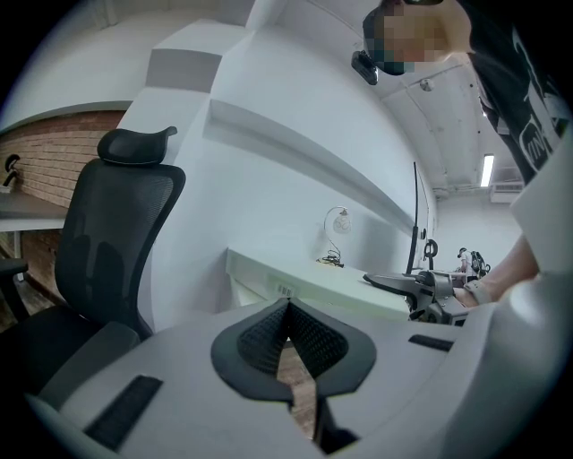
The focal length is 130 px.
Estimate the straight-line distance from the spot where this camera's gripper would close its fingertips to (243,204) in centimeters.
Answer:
69.7

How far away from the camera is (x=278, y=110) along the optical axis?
640 millimetres

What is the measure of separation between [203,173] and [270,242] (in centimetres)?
54.7

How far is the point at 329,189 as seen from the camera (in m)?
0.998

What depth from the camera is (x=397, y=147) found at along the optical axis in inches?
55.51

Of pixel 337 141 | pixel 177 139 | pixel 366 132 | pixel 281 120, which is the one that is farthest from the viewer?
pixel 366 132

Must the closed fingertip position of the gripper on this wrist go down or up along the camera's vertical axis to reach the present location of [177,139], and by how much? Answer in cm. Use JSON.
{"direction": "up", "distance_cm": 43.7}

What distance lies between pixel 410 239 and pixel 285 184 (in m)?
2.477

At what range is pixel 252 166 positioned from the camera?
2.445ft

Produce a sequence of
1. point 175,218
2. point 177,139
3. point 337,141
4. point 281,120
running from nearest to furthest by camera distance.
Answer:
point 177,139
point 175,218
point 281,120
point 337,141

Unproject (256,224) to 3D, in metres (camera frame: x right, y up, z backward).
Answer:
(-0.173, 0.030, -0.769)

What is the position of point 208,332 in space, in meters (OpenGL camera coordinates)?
(-0.044, -0.058, -0.059)

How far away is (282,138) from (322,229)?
0.680 m

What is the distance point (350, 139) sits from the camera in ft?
2.983

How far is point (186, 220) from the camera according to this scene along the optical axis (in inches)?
23.85

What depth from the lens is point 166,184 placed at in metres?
0.312

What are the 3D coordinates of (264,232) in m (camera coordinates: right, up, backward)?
(-0.130, -0.017, -0.790)

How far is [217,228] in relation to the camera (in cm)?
67.6

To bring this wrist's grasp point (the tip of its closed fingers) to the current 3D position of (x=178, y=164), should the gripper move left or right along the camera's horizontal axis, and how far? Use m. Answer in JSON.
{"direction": "left", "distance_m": 0.474}

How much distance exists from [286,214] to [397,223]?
5.684 feet

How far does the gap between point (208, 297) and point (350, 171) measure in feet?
4.278

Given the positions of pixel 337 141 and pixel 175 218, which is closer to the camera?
pixel 175 218

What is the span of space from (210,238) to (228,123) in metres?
0.697

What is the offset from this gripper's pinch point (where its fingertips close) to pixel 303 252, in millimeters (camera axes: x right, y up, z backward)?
(111, -101, -800)

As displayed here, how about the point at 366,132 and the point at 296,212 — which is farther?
the point at 366,132

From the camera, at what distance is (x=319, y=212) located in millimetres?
961

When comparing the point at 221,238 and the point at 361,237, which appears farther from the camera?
the point at 361,237
